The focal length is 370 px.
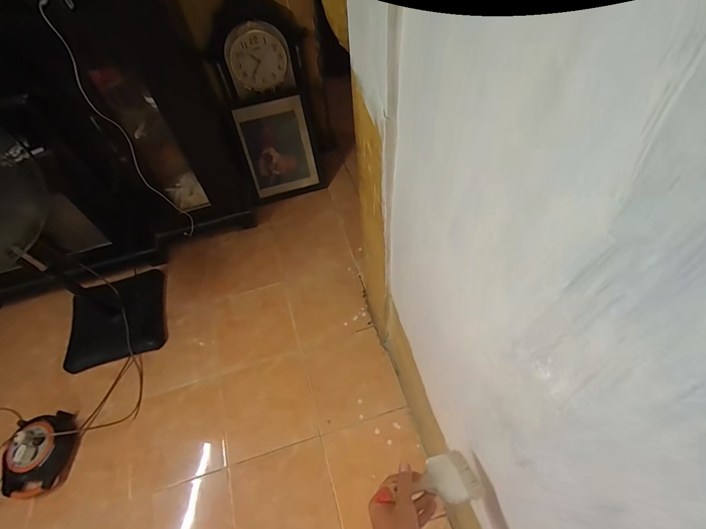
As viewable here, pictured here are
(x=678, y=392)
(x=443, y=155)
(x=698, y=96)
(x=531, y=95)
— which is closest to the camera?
(x=698, y=96)

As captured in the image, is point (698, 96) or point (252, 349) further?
point (252, 349)

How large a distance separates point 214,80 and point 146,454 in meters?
1.347

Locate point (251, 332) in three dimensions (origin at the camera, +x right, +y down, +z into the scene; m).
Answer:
(-0.375, 0.250, 1.360)

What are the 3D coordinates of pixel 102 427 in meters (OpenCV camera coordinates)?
(-0.823, 0.533, 1.199)

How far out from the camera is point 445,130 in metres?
0.426

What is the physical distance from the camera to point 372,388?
124.1 centimetres

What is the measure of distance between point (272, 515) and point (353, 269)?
0.856 m

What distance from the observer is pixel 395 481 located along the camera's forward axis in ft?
1.832

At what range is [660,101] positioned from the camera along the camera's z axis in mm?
185

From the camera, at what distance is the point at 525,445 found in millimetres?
450

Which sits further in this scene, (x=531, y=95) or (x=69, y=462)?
(x=69, y=462)

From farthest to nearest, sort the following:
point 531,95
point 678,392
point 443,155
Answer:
point 443,155 > point 531,95 > point 678,392

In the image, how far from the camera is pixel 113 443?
3.869 feet

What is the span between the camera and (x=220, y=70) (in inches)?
55.65

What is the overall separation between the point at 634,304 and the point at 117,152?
4.788 ft

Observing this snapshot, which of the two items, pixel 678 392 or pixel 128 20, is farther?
pixel 128 20

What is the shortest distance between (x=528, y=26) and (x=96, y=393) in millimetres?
1541

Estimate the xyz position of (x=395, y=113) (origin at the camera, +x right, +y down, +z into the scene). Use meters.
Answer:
(0.063, -0.229, 0.556)

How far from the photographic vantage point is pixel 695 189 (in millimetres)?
182

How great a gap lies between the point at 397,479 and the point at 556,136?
1.690 ft

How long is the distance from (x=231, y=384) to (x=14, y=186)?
0.819 meters

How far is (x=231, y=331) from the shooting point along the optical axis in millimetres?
1369
